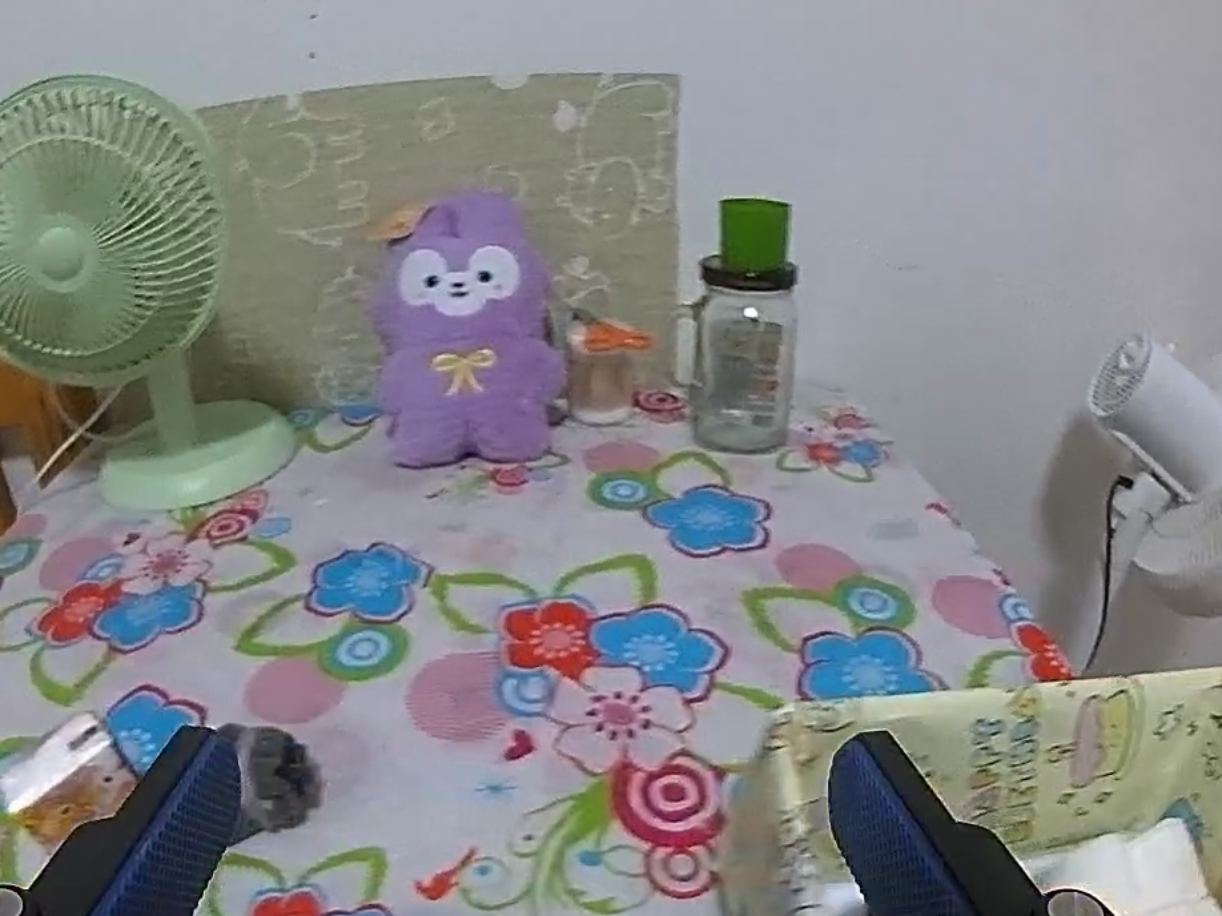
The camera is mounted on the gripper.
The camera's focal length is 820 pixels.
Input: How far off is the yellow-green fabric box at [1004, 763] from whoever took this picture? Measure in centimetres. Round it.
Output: about 23 cm
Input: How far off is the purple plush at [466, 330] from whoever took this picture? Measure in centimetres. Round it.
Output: about 58 cm
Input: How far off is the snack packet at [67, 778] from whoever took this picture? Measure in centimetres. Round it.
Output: about 25 cm
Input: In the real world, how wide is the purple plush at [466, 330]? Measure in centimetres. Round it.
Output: about 13 cm
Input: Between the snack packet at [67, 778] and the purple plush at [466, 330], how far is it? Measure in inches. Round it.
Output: about 17 in
